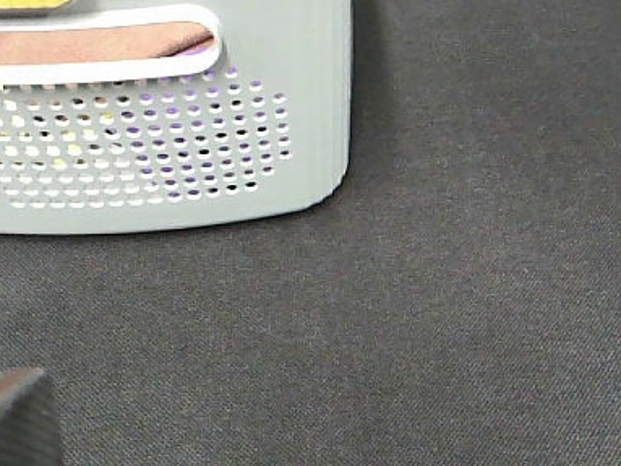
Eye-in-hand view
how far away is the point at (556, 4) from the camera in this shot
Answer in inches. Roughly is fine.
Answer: about 21 inches
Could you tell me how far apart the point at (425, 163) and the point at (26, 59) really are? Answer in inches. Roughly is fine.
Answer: about 8 inches
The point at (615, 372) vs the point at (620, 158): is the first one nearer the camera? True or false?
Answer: true
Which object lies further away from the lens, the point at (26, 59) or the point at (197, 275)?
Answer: the point at (197, 275)
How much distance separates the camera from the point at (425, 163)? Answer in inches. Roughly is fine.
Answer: about 17 inches
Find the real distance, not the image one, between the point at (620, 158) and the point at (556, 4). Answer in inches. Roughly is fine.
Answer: about 6 inches
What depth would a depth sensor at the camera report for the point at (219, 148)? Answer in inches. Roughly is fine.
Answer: about 15 inches
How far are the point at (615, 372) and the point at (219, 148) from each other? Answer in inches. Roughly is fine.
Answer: about 8 inches
